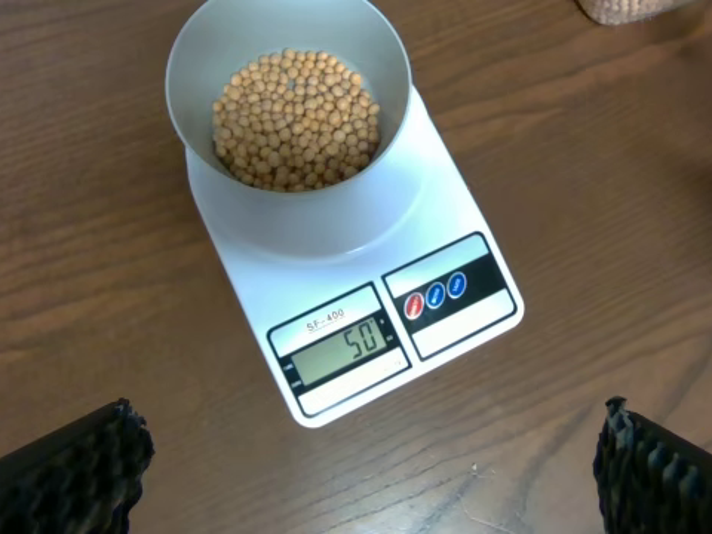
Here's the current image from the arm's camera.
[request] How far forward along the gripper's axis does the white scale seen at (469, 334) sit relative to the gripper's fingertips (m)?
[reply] About 0.172 m.
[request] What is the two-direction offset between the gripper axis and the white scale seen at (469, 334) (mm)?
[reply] It's 56 mm to the right and 91 mm down in the gripper's frame.
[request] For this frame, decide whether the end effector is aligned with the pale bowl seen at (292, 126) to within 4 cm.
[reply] no
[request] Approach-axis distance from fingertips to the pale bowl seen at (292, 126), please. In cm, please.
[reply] It's 20.4 cm.
